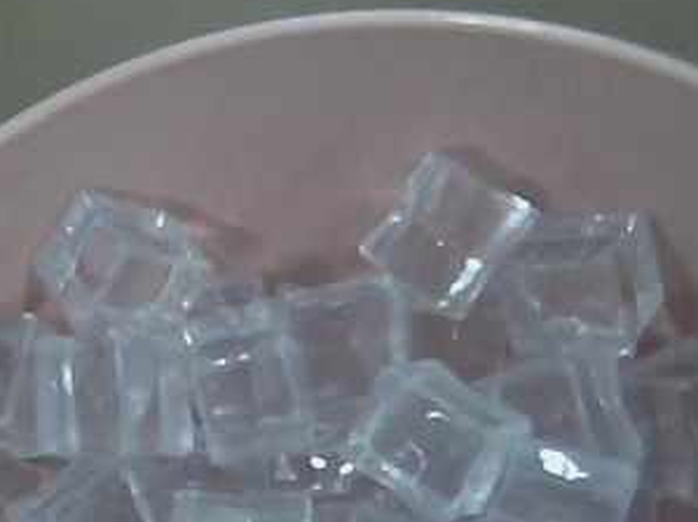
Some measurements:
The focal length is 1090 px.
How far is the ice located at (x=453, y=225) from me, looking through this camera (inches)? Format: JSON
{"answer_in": 8.0}
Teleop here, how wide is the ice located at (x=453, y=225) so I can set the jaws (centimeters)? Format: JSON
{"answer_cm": 2.2}
